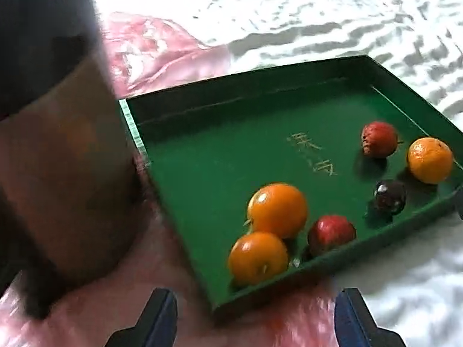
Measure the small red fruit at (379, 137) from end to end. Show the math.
True span ≈ 3.5 cm
Edges: (379, 121), (379, 158)
Apparent span = 158 - 121 = 37 px
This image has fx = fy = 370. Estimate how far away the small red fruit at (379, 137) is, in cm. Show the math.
Depth = focal length · true span / apparent span = 370 · 3.5 / 37 = 35.0 cm
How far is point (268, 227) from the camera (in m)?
0.250
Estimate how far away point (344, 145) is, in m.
0.351
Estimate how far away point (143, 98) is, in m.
0.334
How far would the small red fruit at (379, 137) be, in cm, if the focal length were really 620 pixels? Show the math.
Depth = focal length · true span / apparent span = 620 · 3.5 / 37 = 58.6 cm
